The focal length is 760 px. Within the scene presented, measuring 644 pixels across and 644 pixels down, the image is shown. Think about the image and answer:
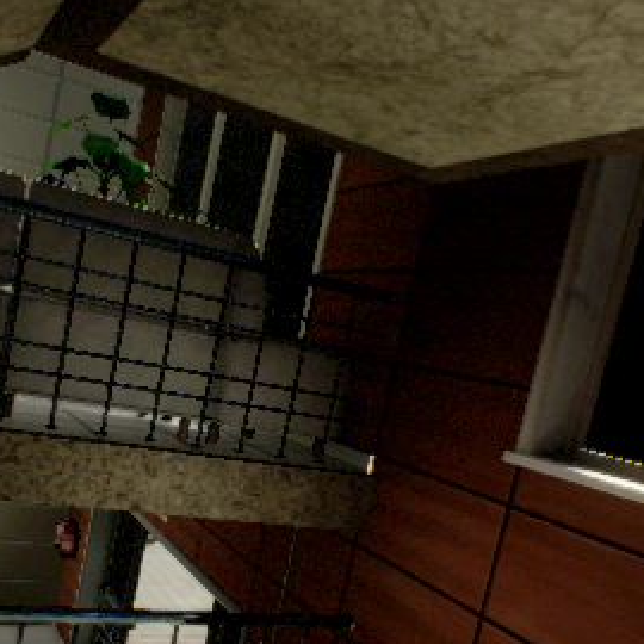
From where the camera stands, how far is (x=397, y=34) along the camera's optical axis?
8.22ft

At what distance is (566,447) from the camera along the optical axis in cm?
332

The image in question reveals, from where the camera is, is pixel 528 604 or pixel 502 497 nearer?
pixel 528 604

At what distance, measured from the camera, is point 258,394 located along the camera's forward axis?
4.05 m

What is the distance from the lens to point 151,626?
1124 centimetres

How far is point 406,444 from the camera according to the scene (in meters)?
3.95

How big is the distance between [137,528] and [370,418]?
4.53 meters

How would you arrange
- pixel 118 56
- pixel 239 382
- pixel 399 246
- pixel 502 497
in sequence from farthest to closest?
pixel 399 246, pixel 239 382, pixel 502 497, pixel 118 56

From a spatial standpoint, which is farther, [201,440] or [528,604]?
[201,440]

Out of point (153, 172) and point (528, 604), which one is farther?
point (153, 172)

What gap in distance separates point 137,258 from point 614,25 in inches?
88.3

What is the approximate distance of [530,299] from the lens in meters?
3.48

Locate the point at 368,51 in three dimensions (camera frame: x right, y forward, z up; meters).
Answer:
(0.13, 2.66, 0.85)

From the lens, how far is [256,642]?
4774 mm

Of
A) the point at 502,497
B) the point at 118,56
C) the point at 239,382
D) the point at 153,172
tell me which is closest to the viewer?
the point at 118,56

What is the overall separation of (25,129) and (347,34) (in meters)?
7.23

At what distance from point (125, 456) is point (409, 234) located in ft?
6.47

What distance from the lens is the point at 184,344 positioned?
12.6ft

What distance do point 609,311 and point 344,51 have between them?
1.52 metres

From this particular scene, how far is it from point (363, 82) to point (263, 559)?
3172 millimetres

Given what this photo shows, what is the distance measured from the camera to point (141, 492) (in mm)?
3385

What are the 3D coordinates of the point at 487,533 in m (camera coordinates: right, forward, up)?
(0.71, 3.35, -0.94)

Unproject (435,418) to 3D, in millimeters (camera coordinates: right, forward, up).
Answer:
(536, 3810, -496)
